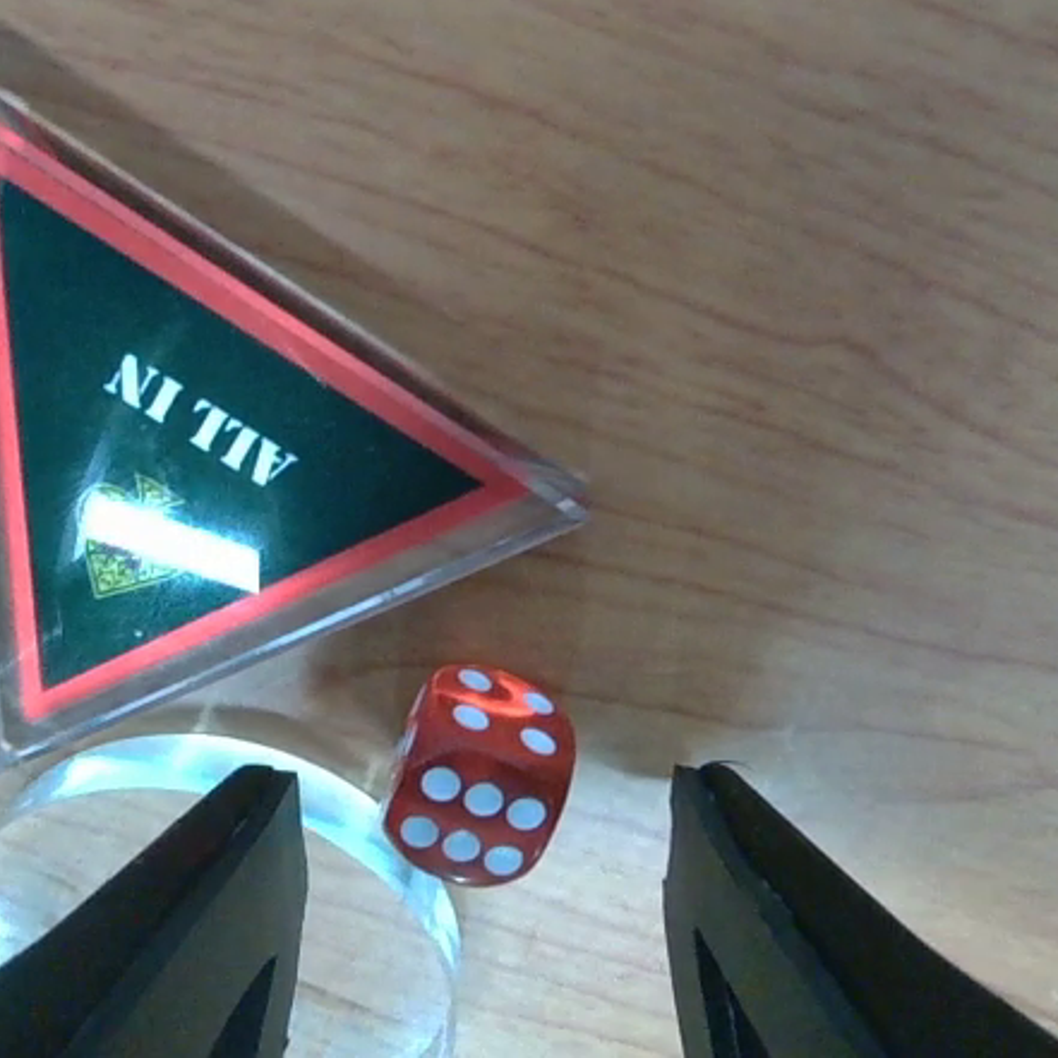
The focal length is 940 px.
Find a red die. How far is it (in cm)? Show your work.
Pixel: (476, 778)
Edges: (451, 880), (513, 674)
Apparent size = √((513 - 451)² + (880 - 674)²) = 215 px
Real size ≈ 2.1 cm
Depth = focal length · real size / apparent size = 940 · 2.1 / 215 = 9.2 cm
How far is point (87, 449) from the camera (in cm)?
9.1
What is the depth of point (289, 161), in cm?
8.6
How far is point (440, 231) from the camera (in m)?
0.087
